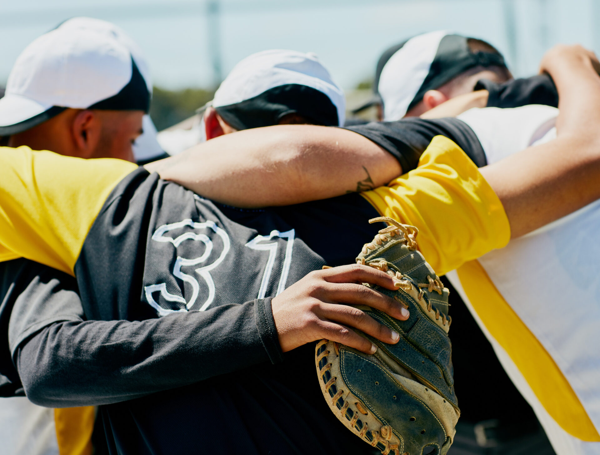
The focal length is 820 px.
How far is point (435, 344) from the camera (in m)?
0.88
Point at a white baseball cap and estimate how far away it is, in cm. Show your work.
Pixel: (423, 69)
Edge pixels: (354, 111), (486, 43)
Span in the image = sqrt((486 - 354)^2 + (111 - 43)^2) = 148 px
Real span: about 25.6 cm
Depth = focal length * real span / span in the image = 820 * 25.6 / 148 = 141.8 cm
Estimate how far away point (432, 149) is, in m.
0.96
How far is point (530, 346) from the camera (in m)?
1.03
